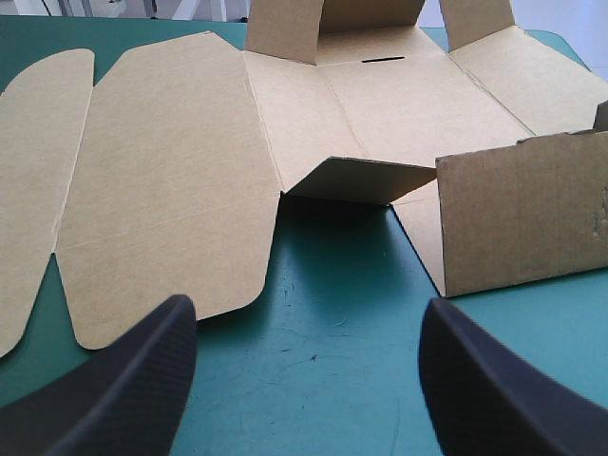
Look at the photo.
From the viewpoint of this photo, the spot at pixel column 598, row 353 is 298 mm away.
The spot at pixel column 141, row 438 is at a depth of 86 mm.
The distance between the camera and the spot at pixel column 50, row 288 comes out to 327 mm.
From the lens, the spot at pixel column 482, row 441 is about 85 mm away.
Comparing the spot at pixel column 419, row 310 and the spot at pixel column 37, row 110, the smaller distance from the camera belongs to the spot at pixel column 419, row 310.
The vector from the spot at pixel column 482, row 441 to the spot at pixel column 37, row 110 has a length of 515 mm.
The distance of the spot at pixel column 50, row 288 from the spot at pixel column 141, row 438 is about 281 mm.
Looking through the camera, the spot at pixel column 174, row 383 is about 104 mm away.
